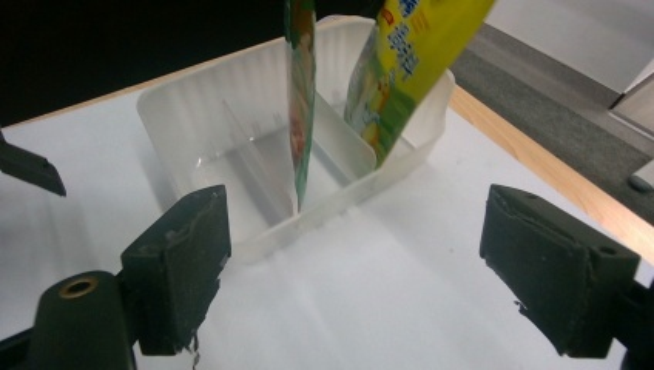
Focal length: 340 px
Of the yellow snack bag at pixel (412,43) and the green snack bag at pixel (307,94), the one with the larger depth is the yellow snack bag.
